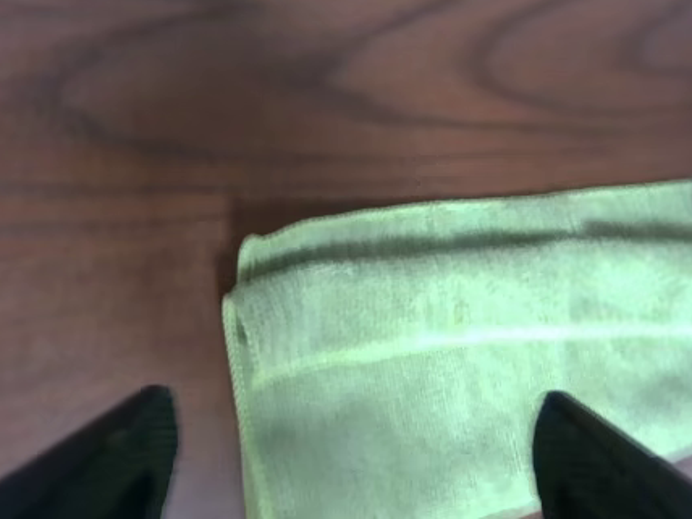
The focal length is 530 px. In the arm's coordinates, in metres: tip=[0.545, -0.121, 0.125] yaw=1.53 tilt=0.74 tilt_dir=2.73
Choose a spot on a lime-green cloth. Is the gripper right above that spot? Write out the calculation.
Lime-green cloth: pixel (417, 314)
Going straight down, the gripper lands at: (253, 380)
Error right in the image ≈ 0.067 m
Error up in the image ≈ 0.027 m
Image right, in the arm's axes = (cos(yaw), sin(yaw)) = (cos(1.53), sin(1.53)) = (0.041, 0.999)
Image up, in the arm's axes = (-sin(yaw), cos(yaw)) = (-0.999, 0.041)
Move = error right × image right + error up × image up = 0.067 × (0.041, 0.999) + 0.027 × (-0.999, 0.041) = (-0.024, 0.068) m
Target = tip + move = (0.545, -0.121) + (-0.024, 0.068) = (0.521, -0.053) m
Distance to move = √((-0.024)² + 0.068²) = 0.072 m
Lined up (within 0.02 m)? 0.072 ≥ 0.02, so no
